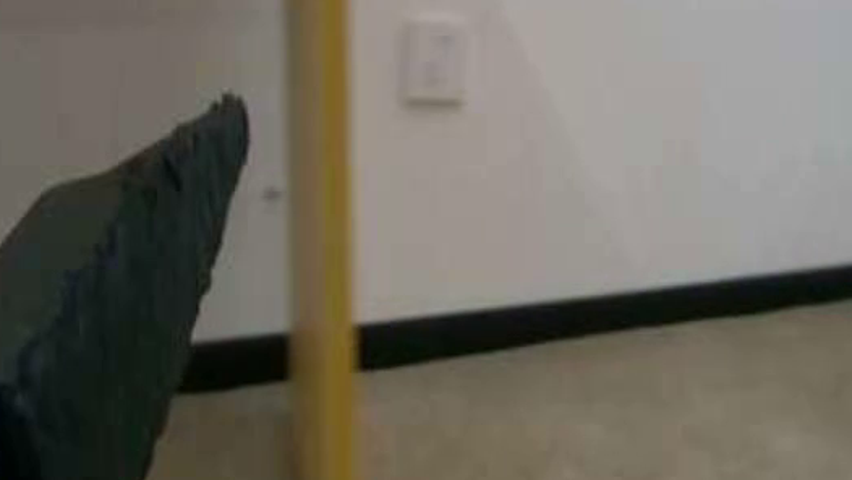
<question>how wide would u say the wall socket is</question>
<answer>4 in.</answer>
<question>please estimate depth for the wall socket</question>
<answer>44 in.</answer>
